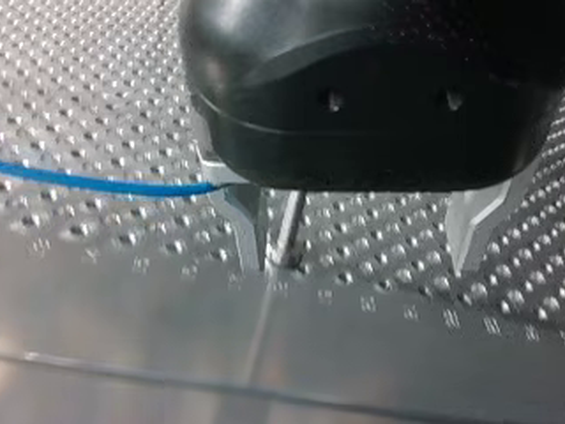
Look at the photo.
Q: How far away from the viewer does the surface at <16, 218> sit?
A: 23.9 cm
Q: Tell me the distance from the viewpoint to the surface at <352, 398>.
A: 19.5 cm
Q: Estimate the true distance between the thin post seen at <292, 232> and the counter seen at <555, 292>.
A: 14.8 cm
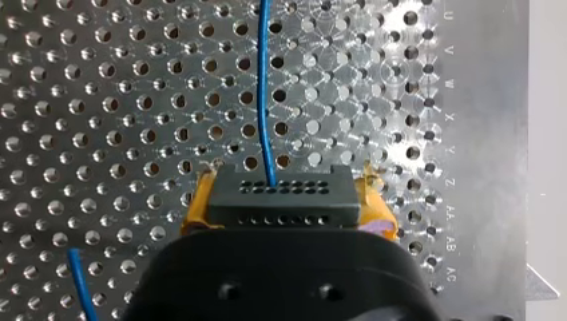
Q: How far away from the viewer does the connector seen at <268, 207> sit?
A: 10.8 cm
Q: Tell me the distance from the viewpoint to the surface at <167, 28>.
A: 23.6 cm
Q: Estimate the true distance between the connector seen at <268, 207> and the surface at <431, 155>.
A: 17.1 cm
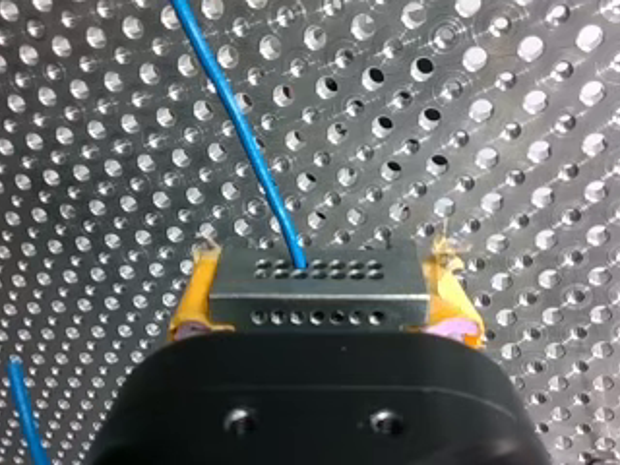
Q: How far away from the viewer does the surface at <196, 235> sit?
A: 30.0 cm
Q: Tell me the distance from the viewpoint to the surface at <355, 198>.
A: 26.3 cm
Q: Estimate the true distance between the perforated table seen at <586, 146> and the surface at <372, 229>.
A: 9.5 cm
